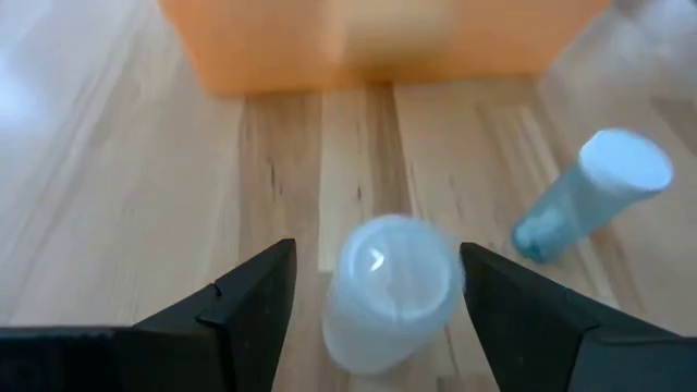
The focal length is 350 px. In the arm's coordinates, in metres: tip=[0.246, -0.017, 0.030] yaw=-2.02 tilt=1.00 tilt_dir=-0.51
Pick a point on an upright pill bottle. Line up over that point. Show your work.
Upright pill bottle: at (389, 293)
Where the gripper would land: (383, 260)
Error right in the image ≈ -0.003 m
Error up in the image ≈ -0.019 m
Image right, in the arm's axes = (cos(yaw), sin(yaw)) = (cos(-2.02), sin(-2.02)) = (-0.434, -0.901)
Image up, in the arm's axes = (-sin(yaw), cos(yaw)) = (0.901, -0.434)
Move = error right * image right + error up * image up = -0.003 * (-0.434, -0.901) + (-0.019) * (0.901, -0.434) = (-0.016, 0.011) m
Goal = tip + move = (0.246, -0.017) + (-0.016, 0.011) = (0.230, -0.006) m
Length of the move = sqrt((-0.016)^2 + 0.011^2) = 0.019 m
Already lined up (within 0.02 m)? 0.019 < 0.02, so yes
